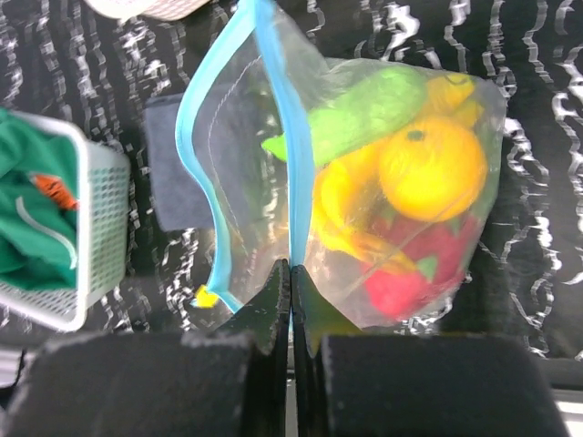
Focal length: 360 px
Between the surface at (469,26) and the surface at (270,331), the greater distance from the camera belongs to the surface at (469,26).
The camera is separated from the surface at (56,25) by 0.526 m.
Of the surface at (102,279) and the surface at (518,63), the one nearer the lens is the surface at (518,63).
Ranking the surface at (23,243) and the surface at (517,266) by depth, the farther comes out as the surface at (23,243).
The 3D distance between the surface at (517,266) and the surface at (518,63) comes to 0.190 m.
